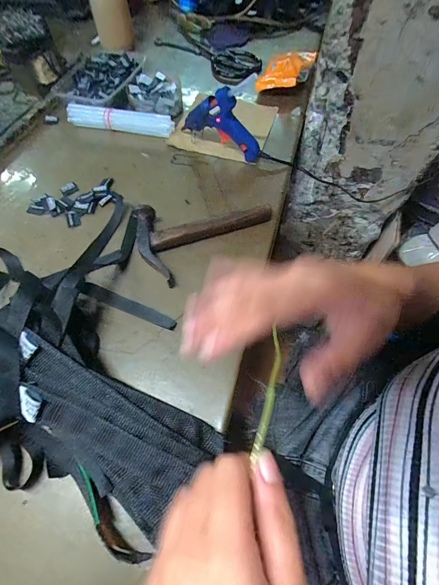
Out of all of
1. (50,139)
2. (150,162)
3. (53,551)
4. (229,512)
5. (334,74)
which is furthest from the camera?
(50,139)

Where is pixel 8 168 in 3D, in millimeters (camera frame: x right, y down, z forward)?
(-348, -205, 486)

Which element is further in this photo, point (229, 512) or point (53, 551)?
point (53, 551)

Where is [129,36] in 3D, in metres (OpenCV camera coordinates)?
(-0.216, -0.619, 0.711)

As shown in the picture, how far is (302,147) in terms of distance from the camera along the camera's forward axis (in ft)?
1.85

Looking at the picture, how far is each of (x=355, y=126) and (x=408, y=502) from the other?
460 millimetres

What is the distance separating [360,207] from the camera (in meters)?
0.56

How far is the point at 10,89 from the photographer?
55.1 cm

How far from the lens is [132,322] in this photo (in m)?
0.35

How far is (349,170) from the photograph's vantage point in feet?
1.63

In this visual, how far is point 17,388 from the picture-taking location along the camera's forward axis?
0.796ft

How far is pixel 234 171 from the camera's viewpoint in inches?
18.53

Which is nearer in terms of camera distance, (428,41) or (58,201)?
(428,41)

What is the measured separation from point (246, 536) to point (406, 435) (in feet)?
0.49

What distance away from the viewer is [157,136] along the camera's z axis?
516mm

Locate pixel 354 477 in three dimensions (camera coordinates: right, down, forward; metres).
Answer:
(0.133, 0.182, 0.290)

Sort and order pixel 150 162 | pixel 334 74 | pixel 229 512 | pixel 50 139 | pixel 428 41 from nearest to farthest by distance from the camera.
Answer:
1. pixel 229 512
2. pixel 428 41
3. pixel 334 74
4. pixel 150 162
5. pixel 50 139

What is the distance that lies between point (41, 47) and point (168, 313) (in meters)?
0.55

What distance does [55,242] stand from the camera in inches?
16.22

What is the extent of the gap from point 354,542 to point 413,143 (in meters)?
0.50

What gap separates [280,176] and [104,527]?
1.546 feet

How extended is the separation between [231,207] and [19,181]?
0.35 meters

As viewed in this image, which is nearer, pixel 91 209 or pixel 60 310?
pixel 60 310
